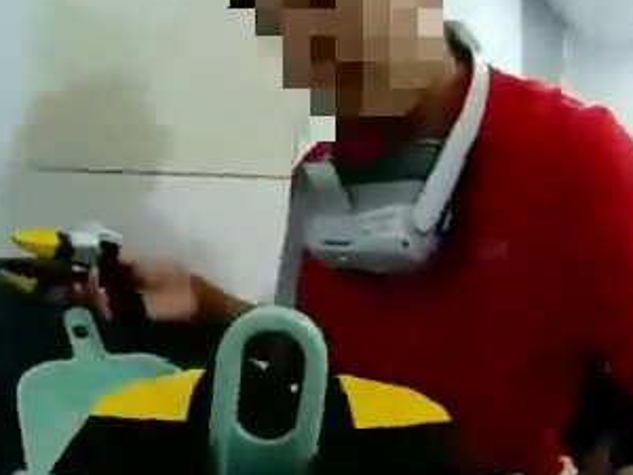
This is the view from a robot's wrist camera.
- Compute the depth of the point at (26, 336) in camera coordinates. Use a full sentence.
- The depth at the point at (26, 336) is 0.385 m.
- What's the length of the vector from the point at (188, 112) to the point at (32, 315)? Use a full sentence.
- The Euclidean distance from the point at (188, 112) to the point at (32, 315) measures 0.499 m.
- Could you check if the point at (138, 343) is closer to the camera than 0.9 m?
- yes
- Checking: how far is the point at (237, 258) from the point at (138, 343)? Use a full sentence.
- Going straight from the point at (237, 258) to the point at (138, 343) covers 0.523 m.
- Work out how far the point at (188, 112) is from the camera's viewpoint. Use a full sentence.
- Looking through the camera, the point at (188, 112) is about 0.796 m away.
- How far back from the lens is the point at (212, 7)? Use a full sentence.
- The range from the camera to the point at (212, 7) is 0.770 m.
